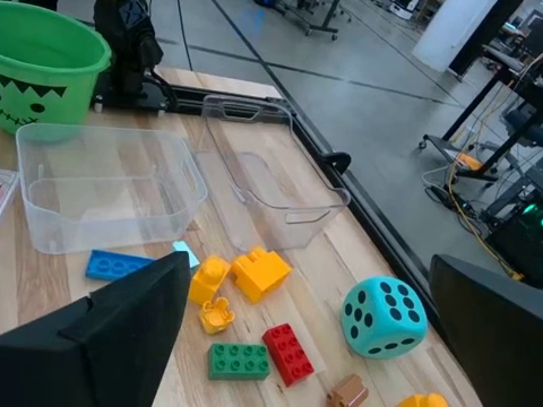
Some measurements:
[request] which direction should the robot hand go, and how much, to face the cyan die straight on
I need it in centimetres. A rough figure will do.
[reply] right by 12 centimeters, down by 23 centimeters
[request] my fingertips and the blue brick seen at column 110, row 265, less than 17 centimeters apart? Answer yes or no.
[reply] no
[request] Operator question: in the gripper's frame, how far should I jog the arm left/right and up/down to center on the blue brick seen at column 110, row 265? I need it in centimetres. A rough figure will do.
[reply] left by 20 centimeters, down by 16 centimeters
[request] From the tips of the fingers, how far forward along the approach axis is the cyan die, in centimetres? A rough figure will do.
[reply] about 27 centimeters
